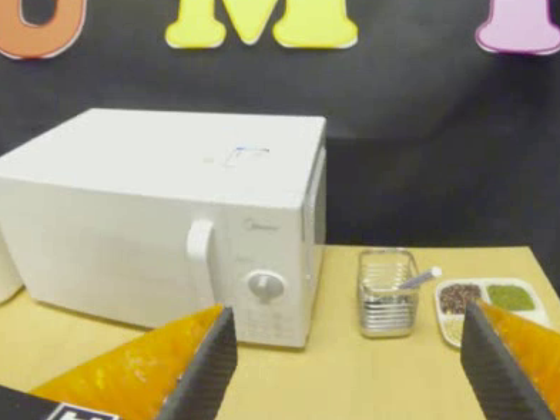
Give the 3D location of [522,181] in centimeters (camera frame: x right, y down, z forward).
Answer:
(48.1, -5.1, 82.0)

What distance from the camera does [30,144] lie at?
624mm

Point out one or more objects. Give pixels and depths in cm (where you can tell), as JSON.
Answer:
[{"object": "white microwave oven", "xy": [163, 218], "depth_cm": 48.9}, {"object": "small wire basket", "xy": [389, 294]}]

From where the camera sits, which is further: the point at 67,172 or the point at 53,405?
the point at 67,172

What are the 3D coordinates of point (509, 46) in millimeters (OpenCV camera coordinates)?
(418, -329, 706)

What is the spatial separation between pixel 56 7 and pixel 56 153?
40.4 cm

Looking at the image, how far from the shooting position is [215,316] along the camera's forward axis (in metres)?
0.15

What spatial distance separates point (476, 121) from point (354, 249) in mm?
355

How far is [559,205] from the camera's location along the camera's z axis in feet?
2.72

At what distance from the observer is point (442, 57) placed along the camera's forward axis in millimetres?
742

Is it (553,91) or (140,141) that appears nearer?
(140,141)

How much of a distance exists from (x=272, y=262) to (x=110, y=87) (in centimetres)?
56.3

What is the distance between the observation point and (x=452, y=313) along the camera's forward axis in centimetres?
59.7

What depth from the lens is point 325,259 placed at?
0.77 m

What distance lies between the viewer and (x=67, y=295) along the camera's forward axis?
0.61 meters

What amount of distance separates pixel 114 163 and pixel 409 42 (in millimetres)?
555

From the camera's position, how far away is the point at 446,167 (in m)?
0.83

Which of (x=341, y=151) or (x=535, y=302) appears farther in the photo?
(x=341, y=151)
